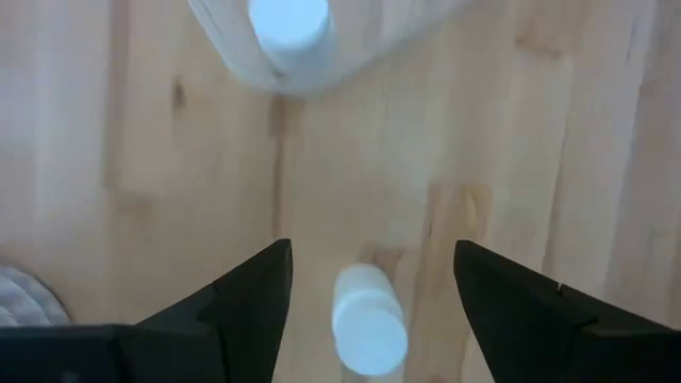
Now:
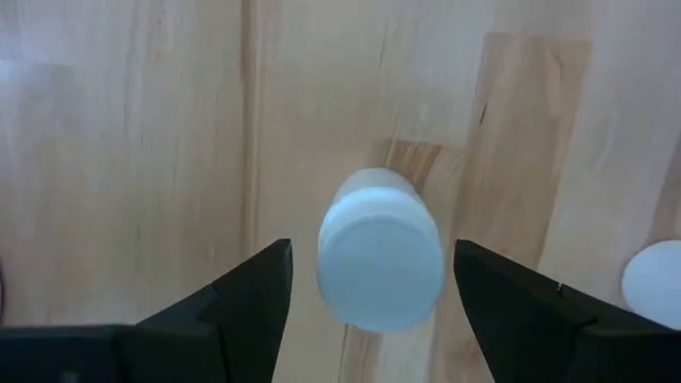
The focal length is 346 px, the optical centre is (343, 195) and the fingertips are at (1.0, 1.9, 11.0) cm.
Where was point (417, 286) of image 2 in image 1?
[392, 351]
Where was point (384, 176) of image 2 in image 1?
[368, 272]
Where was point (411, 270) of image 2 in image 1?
[388, 342]
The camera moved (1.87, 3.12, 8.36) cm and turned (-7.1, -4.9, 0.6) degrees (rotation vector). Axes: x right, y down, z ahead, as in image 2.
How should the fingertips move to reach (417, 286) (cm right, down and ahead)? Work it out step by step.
Match in image 1: (392, 351)
Lens distortion: small, but the shift is too small to rely on once the turn is undone
Depth ≈ 10.4 cm
Right of the camera = (x - centre x) · depth / focal length = (417 - 343) · 10.4 / 346 = 2.2 cm
Down from the camera = (y - centre y) · depth / focal length = (286 - 195) · 10.4 / 346 = 2.7 cm
Offset = (right, down, depth) - fingertips = (2.2, 2.7, 10.4) - (1.0, 1.9, 11.0) = (1.2, 0.8, -0.6) cm
Is that point where the fingertips would close? yes
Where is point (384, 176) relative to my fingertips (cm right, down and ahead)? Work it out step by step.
Match in image 1: (368, 272)
Lens distortion: small
With the camera's turn undone = (368, 272) rotated by (7.1, 4.9, -0.6) degrees = (398, 228)
Parallax in y = 228 - 176 = 52 px
Pixels from centre = 228 - 195 = 33 px
Depth = (focal length · move down - pixels from centre · move ahead) / parallax = (346 · 3.12 - 33 · 8.36) / 52 = (1079.52 - 275.88) / 52 = 803.64 / 52 = 15.5 cm
Right of the camera = (x - centre x) · depth / focal length = (384 - 343) · 15.5 / 346 = 1.8 cm
Down from the camera = (y - centre y) · depth / focal length = (176 - 195) · 15.5 / 346 = -0.9 cm
Offset = (right, down, depth) - fingertips = (1.8, -0.9, 15.5) - (1.0, 1.9, 11.0) = (0.8, -2.8, 4.5) cm
Is that point where the fingertips would close? no
